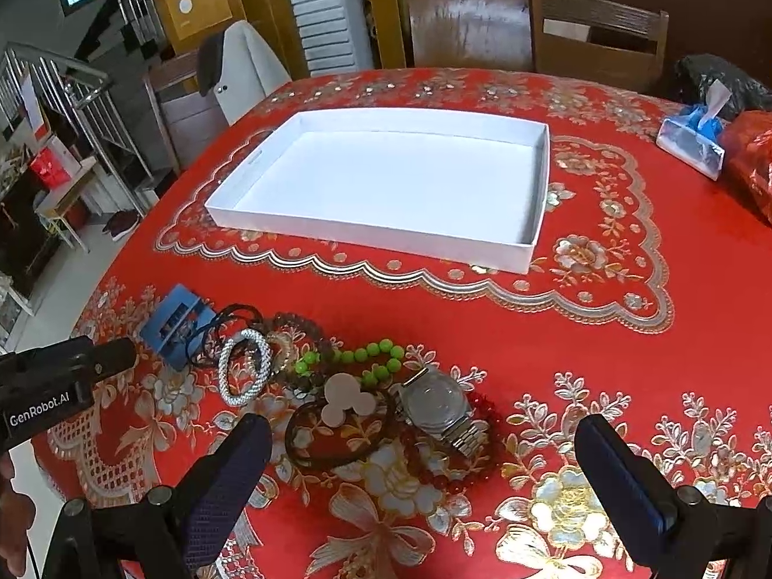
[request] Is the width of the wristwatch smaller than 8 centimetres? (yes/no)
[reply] Yes.
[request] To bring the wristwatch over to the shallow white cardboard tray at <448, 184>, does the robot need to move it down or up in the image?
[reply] up
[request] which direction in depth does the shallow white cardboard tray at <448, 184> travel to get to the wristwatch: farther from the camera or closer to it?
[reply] closer
